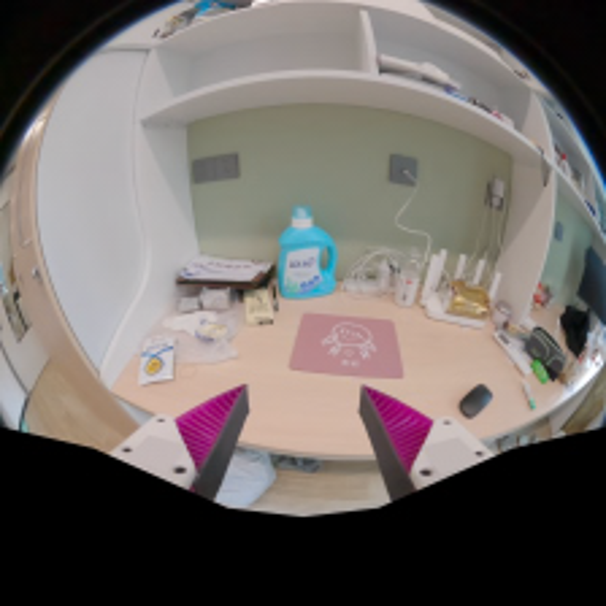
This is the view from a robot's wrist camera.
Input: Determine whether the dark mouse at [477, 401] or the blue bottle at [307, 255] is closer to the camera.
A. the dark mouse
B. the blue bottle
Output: A
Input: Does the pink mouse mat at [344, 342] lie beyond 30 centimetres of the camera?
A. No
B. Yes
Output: B
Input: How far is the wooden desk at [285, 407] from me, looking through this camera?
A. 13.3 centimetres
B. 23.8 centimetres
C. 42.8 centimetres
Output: C
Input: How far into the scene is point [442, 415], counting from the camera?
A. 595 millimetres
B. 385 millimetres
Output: B
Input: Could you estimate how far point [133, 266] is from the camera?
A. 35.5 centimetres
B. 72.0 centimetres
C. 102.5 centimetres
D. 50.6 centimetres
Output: D
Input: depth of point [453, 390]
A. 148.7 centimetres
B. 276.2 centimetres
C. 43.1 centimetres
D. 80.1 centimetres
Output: C
